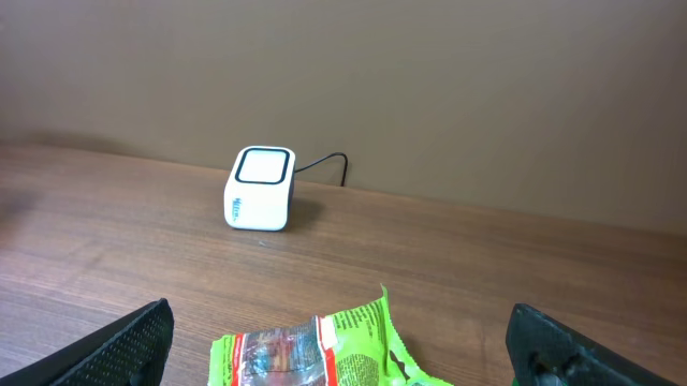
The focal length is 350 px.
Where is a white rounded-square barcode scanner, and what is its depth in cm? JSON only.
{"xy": [259, 189], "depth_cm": 48.2}
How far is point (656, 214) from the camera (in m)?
0.550
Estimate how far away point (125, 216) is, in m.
0.513
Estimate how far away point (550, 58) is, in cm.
49.5
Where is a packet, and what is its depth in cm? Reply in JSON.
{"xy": [341, 350], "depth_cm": 26.4}
